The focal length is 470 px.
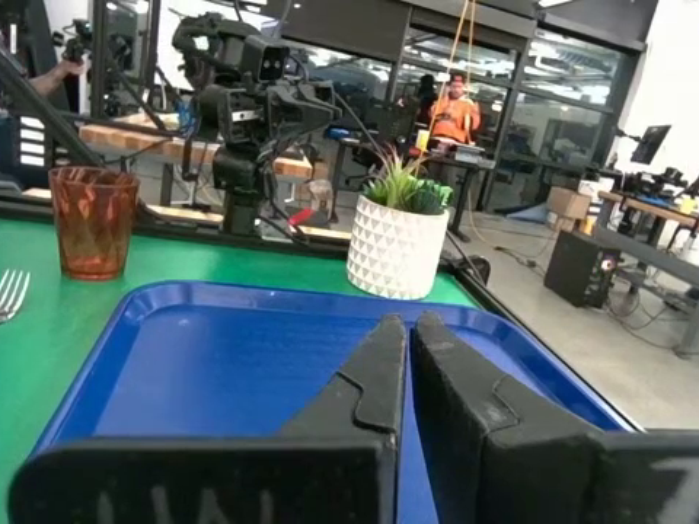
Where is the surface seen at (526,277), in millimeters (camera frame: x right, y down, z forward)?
(1583, 137, 4162)

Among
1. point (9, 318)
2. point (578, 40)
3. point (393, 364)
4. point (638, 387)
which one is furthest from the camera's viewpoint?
point (578, 40)

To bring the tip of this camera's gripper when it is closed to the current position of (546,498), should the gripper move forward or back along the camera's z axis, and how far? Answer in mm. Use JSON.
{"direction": "back", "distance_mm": 67}

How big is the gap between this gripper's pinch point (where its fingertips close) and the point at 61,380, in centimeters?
36.0

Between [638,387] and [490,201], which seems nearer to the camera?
[638,387]

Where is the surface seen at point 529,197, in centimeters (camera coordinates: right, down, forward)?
(225.7, -81.3, 583.3)

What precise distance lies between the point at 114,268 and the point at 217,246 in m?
0.19

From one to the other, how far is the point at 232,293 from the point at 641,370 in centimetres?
298.2

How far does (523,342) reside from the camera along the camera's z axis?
1.713ft

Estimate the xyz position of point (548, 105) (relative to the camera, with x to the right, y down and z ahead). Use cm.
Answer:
(236.2, -185.9, 549.8)

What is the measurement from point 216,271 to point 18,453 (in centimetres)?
35.1

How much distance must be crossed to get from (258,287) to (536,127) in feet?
18.93

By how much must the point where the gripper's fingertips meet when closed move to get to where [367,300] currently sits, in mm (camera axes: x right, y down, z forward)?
(7, 29, 472)

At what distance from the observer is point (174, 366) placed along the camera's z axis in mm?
412

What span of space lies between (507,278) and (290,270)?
3629 mm

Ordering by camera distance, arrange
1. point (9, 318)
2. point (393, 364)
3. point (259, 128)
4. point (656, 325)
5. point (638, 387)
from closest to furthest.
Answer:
point (393, 364), point (9, 318), point (259, 128), point (638, 387), point (656, 325)

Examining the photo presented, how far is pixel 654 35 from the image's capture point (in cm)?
515.4

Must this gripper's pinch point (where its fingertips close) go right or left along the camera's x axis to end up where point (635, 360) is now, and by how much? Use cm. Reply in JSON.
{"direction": "right", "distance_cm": 178.5}

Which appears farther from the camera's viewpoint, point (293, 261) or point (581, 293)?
point (581, 293)

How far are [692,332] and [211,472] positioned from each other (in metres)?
3.81

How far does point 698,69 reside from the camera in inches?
183.17

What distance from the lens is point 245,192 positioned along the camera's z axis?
28.43 inches

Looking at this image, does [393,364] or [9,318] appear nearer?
[393,364]

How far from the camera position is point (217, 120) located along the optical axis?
23.42 inches

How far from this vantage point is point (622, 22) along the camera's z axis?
5.26 m

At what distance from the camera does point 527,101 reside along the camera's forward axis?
5499 mm

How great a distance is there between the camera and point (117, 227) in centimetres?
53.9
